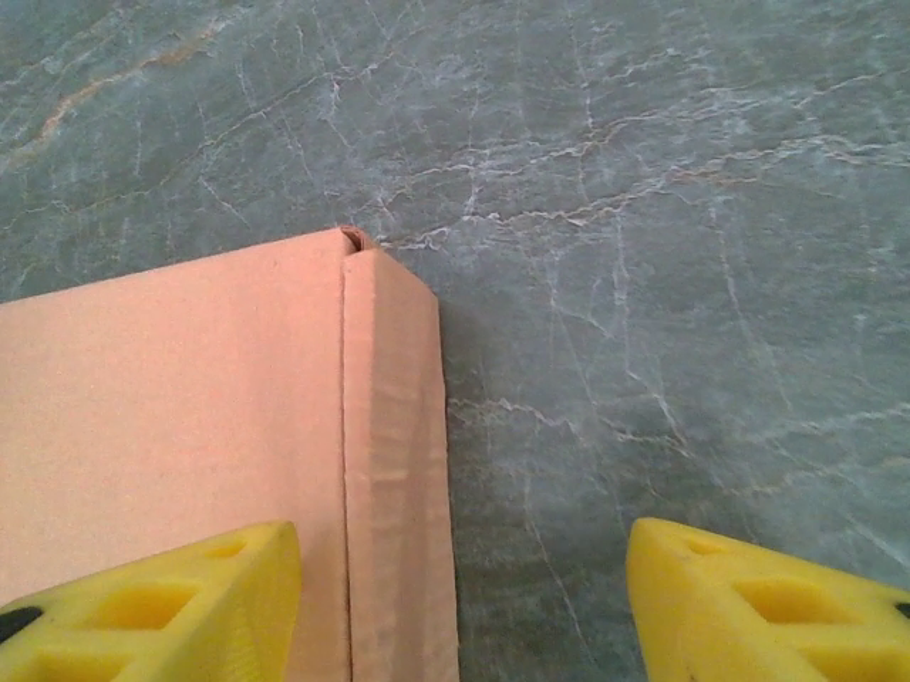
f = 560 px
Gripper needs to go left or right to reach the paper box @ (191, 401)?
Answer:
That's left.
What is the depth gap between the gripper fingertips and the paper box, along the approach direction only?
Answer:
Approximately 30 millimeters.
